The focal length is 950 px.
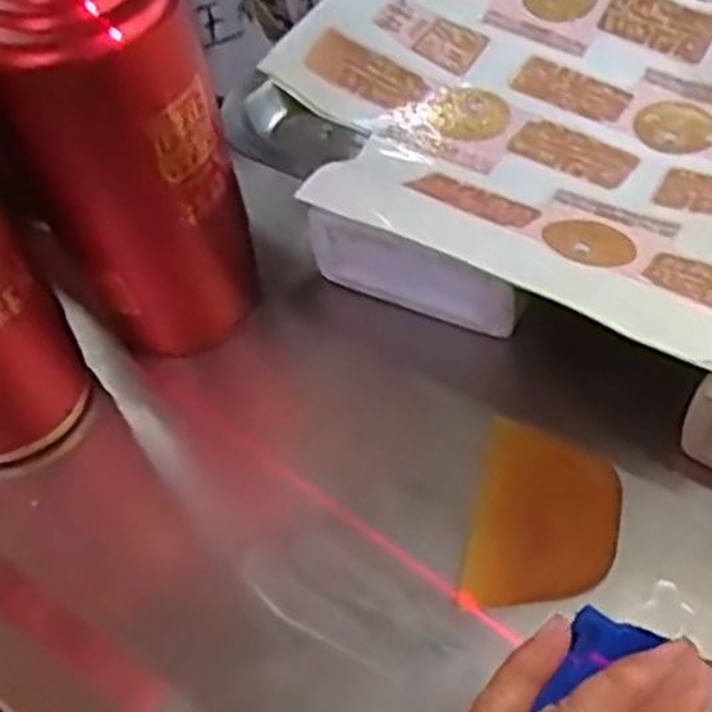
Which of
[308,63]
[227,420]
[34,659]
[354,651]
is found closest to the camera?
[354,651]

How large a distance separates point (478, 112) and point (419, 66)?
4.4cm

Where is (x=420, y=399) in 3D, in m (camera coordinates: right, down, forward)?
(0.030, 0.020, 0.438)

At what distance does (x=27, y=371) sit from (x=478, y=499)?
0.192 m

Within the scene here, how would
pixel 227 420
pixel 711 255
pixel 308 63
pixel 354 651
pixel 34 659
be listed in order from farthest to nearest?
pixel 34 659, pixel 308 63, pixel 227 420, pixel 711 255, pixel 354 651

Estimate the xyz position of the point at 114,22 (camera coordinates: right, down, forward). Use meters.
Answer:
(-0.083, -0.115, 0.349)

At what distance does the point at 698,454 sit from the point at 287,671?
191mm

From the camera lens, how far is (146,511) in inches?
21.85

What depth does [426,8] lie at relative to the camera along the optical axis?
517 millimetres

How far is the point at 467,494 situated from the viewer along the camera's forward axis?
1.268 ft

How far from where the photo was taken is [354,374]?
44.3 cm

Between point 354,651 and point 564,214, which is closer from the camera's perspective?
point 354,651

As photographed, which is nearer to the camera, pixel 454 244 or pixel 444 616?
pixel 444 616

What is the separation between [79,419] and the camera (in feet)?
1.458

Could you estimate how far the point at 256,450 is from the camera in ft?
1.380

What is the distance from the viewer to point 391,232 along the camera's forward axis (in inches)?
16.28

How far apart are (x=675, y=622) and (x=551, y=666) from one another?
9.6cm

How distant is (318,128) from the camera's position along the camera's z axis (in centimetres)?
47.8

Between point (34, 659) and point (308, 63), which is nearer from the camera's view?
point (308, 63)

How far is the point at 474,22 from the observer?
514 millimetres

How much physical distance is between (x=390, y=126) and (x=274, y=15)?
17.5 cm

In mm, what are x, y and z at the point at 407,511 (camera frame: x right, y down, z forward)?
(21, 63, 383)

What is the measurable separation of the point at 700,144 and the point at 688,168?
19 millimetres
